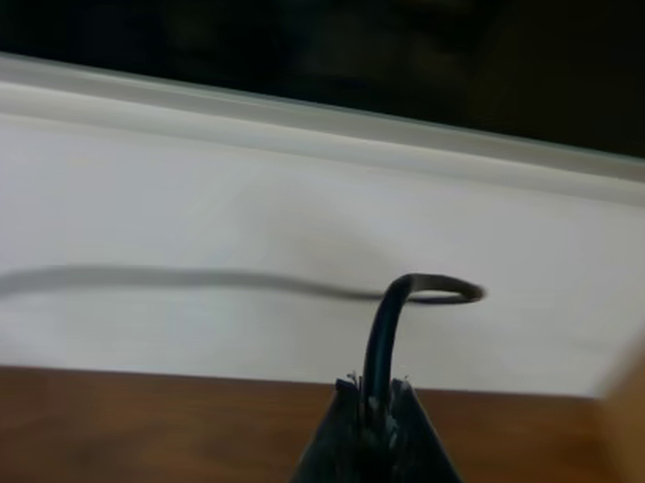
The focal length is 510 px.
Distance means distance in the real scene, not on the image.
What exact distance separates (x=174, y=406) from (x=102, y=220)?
266mm

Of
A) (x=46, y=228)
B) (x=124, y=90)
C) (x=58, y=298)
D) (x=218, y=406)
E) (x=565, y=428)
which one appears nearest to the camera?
(x=124, y=90)

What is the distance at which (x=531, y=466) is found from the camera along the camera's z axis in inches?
25.45

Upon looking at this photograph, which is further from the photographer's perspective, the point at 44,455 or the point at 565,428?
the point at 565,428

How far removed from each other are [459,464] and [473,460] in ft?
0.074

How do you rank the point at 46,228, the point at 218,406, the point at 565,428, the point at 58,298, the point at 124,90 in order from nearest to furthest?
1. the point at 124,90
2. the point at 46,228
3. the point at 58,298
4. the point at 218,406
5. the point at 565,428

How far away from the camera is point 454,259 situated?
54.2 cm

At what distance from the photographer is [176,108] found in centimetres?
43.9

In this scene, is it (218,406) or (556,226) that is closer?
(556,226)

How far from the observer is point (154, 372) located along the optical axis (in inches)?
25.94

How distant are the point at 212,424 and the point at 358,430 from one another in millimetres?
603

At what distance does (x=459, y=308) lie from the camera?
0.594 metres

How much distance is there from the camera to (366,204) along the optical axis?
0.493 meters

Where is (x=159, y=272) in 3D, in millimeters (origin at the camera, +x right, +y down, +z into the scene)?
(-168, 32, 545)

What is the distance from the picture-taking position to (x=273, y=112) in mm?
454

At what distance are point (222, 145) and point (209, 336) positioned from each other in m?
0.260

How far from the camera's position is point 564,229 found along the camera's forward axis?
517 millimetres

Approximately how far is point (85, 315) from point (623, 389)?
725 mm

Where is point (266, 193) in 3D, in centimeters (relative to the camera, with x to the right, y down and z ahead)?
(-5.2, -4.5, 48.3)

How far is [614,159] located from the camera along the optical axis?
0.489 m

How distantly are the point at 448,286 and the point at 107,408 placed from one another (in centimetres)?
43.0

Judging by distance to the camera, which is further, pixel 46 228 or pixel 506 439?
pixel 506 439

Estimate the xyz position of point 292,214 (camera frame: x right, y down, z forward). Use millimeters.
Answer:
(-28, -27, 498)
